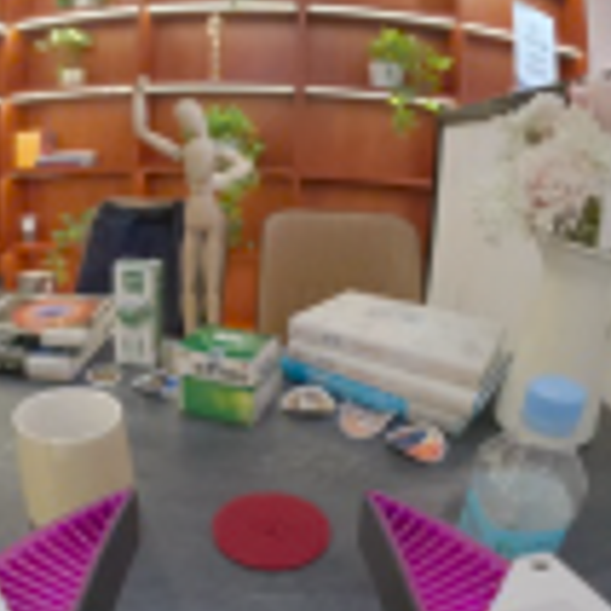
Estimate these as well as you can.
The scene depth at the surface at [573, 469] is 0.21m.
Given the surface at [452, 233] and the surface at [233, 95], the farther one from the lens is the surface at [233, 95].
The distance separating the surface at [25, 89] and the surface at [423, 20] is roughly 2.15m.
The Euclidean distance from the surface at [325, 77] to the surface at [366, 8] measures 0.42m.
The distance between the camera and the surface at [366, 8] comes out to 2.10m.
